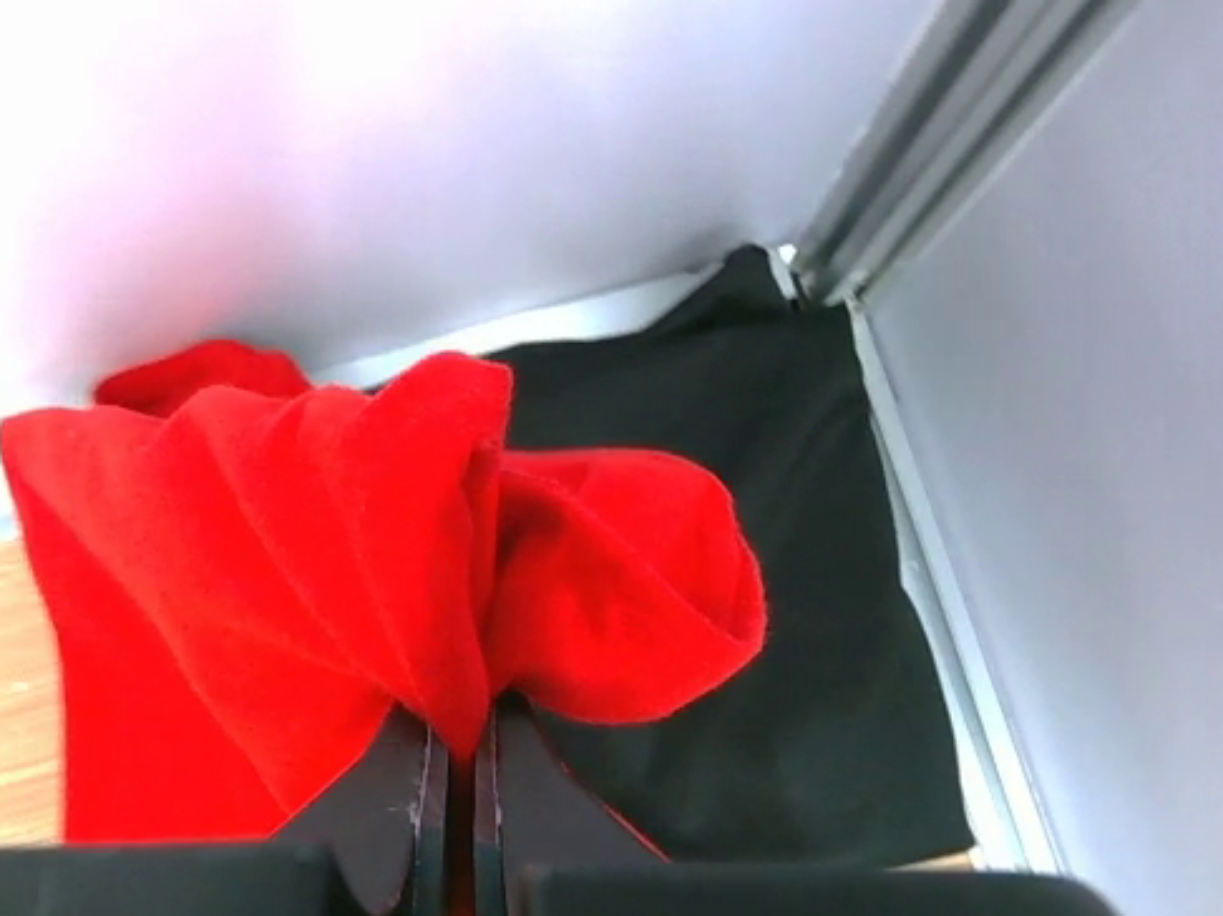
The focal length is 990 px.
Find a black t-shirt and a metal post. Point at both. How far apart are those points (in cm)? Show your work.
Black t-shirt: at (783, 607), depth ≈ 34.3 cm
Metal post: at (947, 104), depth ≈ 27.9 cm
Gap in the image plane ≈ 14.8 cm
Depth gap = 34.3 - 27.9 = 6.4 cm
Distance = √(gap in the image plane² + depth gap²) = √(14.8² + 6.4²) = 16.1 cm
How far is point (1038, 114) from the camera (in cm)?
27.2
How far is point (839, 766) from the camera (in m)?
0.333
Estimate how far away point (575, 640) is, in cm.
12.9
